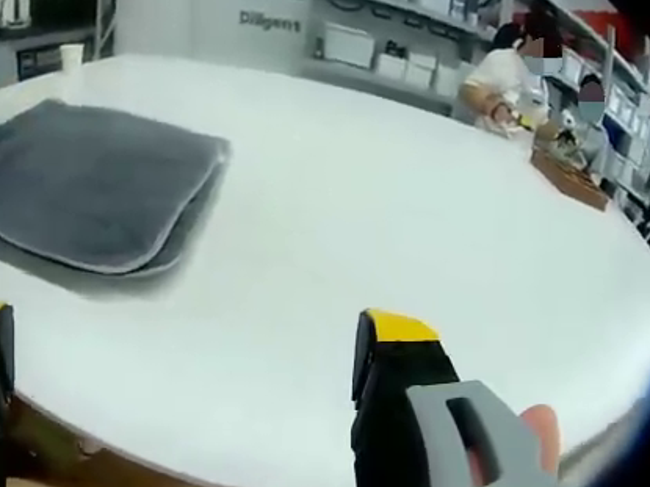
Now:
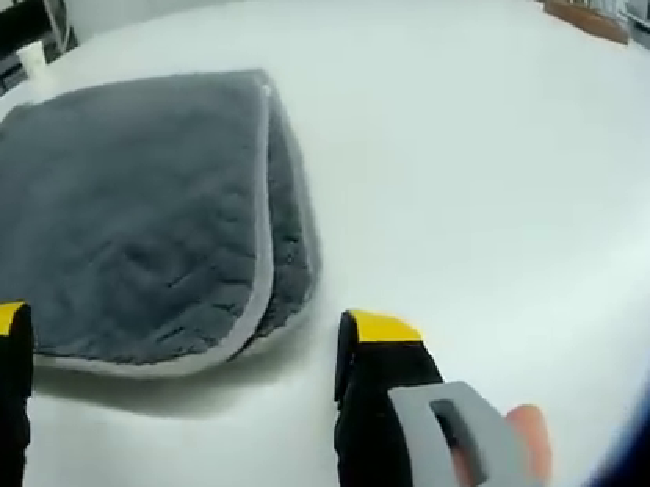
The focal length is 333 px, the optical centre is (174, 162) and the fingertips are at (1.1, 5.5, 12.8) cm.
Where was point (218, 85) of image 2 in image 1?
[191, 143]
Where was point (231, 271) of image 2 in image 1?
[140, 243]
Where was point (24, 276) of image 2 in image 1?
[31, 210]
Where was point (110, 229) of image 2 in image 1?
[90, 205]
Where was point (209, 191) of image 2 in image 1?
[150, 206]
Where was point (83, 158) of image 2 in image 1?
[87, 159]
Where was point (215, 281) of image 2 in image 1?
[131, 245]
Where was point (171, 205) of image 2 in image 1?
[128, 205]
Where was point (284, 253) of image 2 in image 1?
[170, 246]
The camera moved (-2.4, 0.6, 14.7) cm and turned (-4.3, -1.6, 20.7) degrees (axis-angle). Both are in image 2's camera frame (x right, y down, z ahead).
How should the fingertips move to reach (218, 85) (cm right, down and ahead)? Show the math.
Same point in image 1: (191, 143)
Lens distortion: small
Corrected for the turn = (191, 143) rotated by (4.3, 1.6, -20.7) degrees = (188, 112)
Disparity in x = 188 - 218 = -30 px
Pixels from centre = 188 - 174 = 14 px
Depth = (focal length * move right - pixels from centre * move ahead) / disparity = (333 * (-2.4) - 14 * 14.7) / (-30) = (-799.2 - 205.8) / (-30) = -1005 / (-30) = 33.5 cm
Right of the camera ~ 4.5 cm
Down from the camera ~ -7.9 cm
Offset = (right, down, depth) - fingertips = (4.5, -7.9, 33.5) - (1.1, 5.5, 12.8) = (3.4, -13.4, 20.7) cm
Between the fingers? no
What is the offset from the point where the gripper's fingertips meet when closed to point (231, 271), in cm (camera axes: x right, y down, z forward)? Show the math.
Same point in image 1: (140, 243)
Lens distortion: small
Corrected for the turn = (140, 243) rotated by (4.3, 1.6, -20.7) degrees = (175, 222)
Disparity in x = 175 - 231 = -56 px
Pixels from centre = 175 - 174 = 1 px
Depth = (focal length * move right - pixels from centre * move ahead) / disparity = (333 * (-2.4) - 1 * 14.7) / (-56) = (-799.2 - 14.7) / (-56) = -813.9 / (-56) = 14.5 cm
Right of the camera ~ 2.6 cm
Down from the camera ~ 5.0 cm
Offset = (right, down, depth) - fingertips = (2.6, 5.0, 14.5) - (1.1, 5.5, 12.8) = (1.5, -0.5, 1.7) cm
Between the fingers? no
